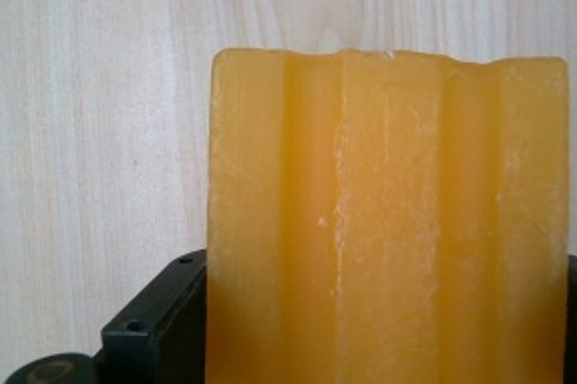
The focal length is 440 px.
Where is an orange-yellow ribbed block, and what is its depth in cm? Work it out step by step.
Position in the image: (387, 175)
Opposite edges: (207, 265), (565, 270)
Apparent size = sqrt((565 - 207)^2 + (270 - 265)^2) = 358 px
True size ≈ 6.5 cm
Depth = focal length * true size / apparent size = 440 * 6.5 / 358 = 8.0 cm
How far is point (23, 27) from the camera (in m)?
0.166
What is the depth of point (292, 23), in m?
0.166
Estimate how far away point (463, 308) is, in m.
0.078
